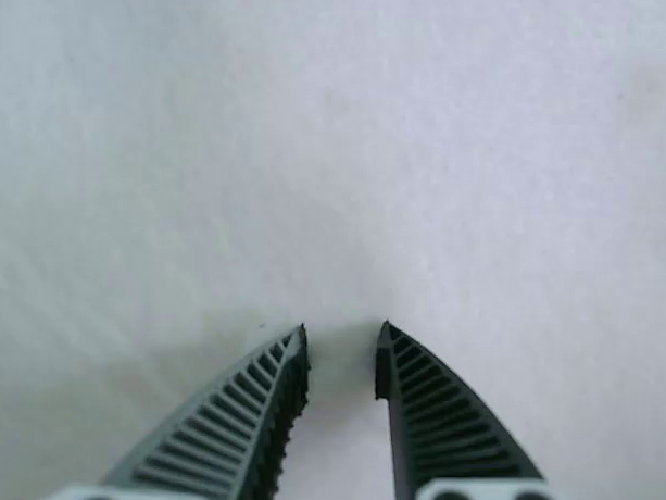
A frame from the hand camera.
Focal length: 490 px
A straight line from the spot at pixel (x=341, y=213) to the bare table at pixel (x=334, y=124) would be 24 mm long.
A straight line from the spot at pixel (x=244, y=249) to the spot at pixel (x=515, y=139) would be 82 mm long.
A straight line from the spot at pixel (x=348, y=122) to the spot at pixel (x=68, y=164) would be 76 mm long.
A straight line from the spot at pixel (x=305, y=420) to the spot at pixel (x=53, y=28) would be 127 mm long.
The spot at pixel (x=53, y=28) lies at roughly 133 mm from the camera.
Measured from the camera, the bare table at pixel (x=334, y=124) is 136 mm away.
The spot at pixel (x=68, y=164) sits 134 mm from the camera.
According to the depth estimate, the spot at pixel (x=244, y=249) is 136 mm from the camera.
